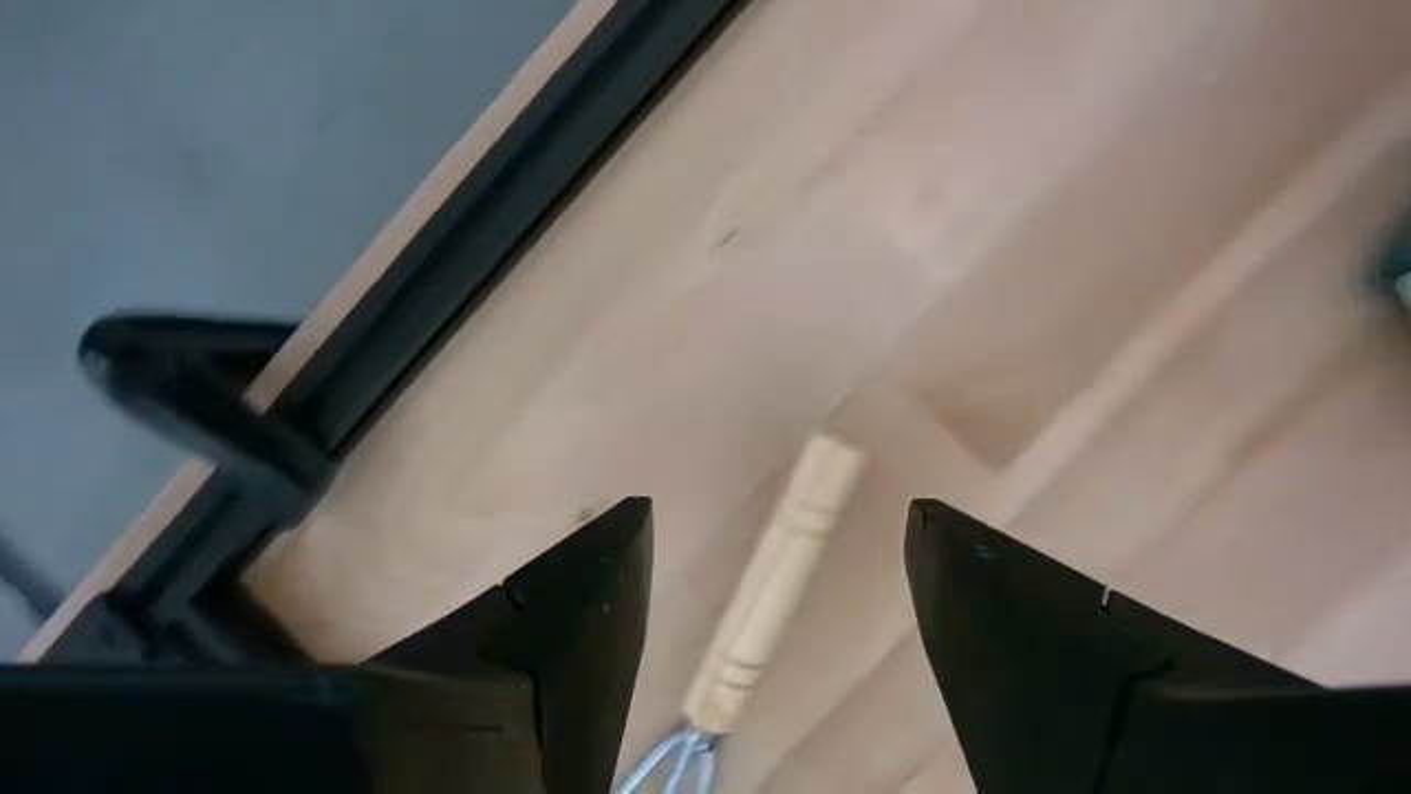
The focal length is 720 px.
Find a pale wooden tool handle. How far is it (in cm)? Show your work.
Pixel: (830, 464)
Edge pixels: (704, 728), (840, 441)
Span in pixels = √((840 − 704)² + (728 − 441)²) = 318 px
True span ≈ 9.6 cm
Depth = focal length × true span / span in pixels = 720 × 9.6 / 318 = 21.7 cm
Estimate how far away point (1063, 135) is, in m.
0.20
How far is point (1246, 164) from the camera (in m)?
0.20
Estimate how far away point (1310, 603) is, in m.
0.20
